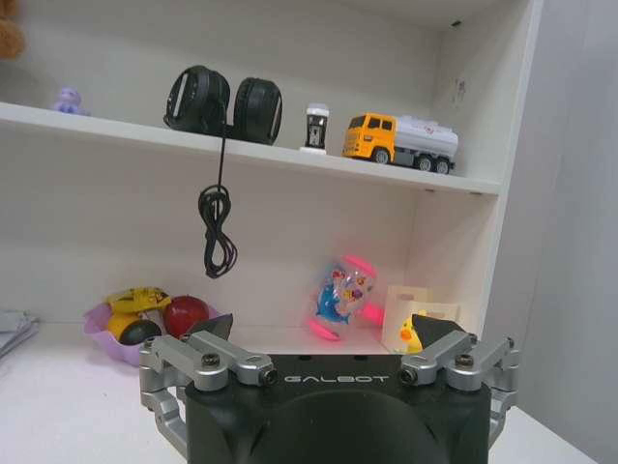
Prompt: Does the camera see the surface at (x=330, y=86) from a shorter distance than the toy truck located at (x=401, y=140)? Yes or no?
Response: No

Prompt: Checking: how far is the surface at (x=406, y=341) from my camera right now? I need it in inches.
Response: 23.6 in

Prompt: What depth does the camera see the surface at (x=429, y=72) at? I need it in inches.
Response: 32.6 in

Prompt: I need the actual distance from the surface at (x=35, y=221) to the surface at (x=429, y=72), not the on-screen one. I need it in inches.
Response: 32.5 in

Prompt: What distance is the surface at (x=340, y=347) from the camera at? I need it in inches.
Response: 28.9 in

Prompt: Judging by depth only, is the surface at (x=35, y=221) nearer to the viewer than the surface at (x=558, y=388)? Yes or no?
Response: Yes

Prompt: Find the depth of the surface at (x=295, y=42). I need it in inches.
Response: 28.8 in

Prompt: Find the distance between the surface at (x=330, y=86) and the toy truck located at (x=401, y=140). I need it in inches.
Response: 8.6 in

